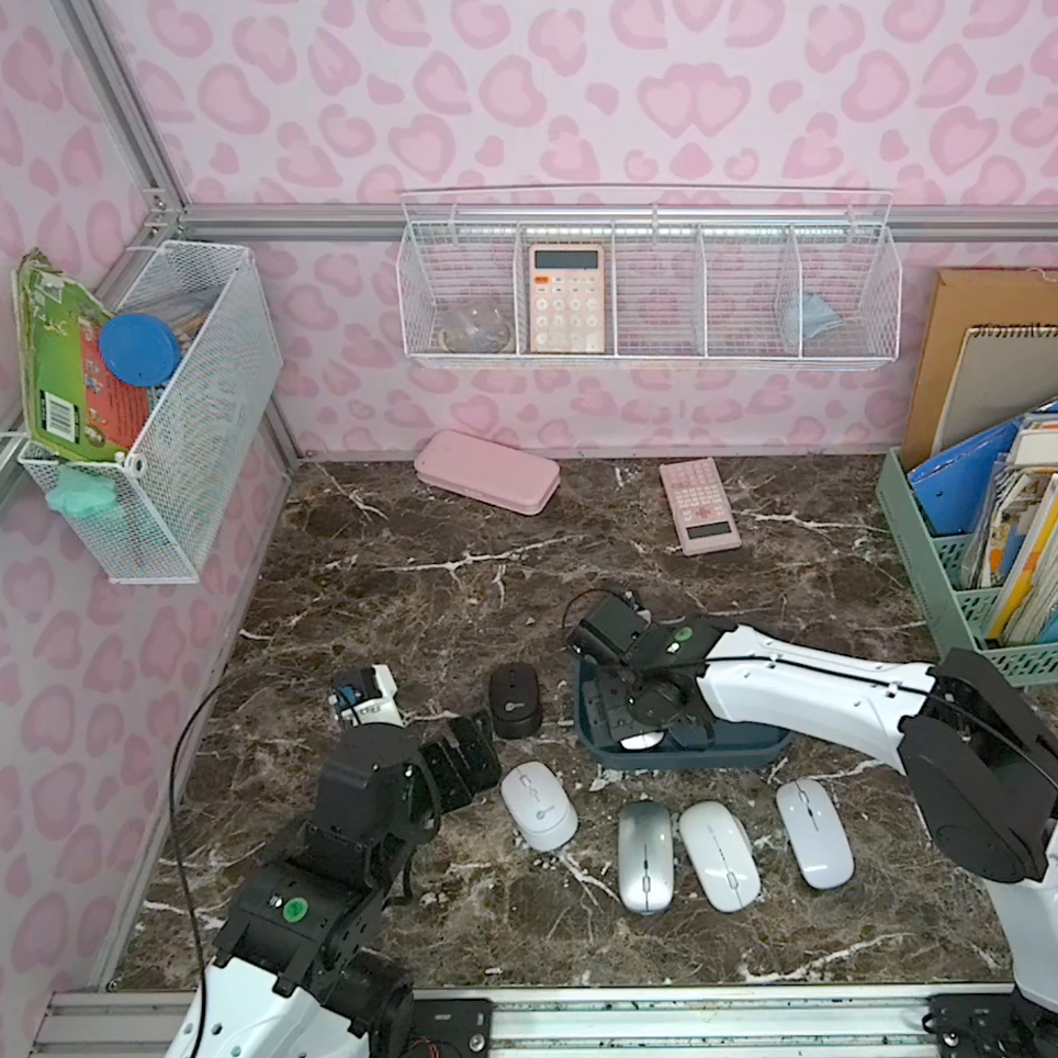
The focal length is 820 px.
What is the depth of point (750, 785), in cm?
90.8
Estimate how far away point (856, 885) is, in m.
0.839
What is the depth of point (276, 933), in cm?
52.9
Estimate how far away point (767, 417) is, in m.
1.221
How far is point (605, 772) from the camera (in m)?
0.919
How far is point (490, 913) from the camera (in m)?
0.825
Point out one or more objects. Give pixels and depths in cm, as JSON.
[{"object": "white mouse in box", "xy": [814, 829], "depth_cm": 85.2}, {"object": "black mouse", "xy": [515, 688], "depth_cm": 95.7}, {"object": "white round mouse", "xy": [535, 798], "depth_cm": 87.1}, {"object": "pink pencil case", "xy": [465, 464], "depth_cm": 120.0}, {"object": "blue folder", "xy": [946, 491], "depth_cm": 102.1}, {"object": "white mesh side basket", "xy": [157, 514], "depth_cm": 73.8}]
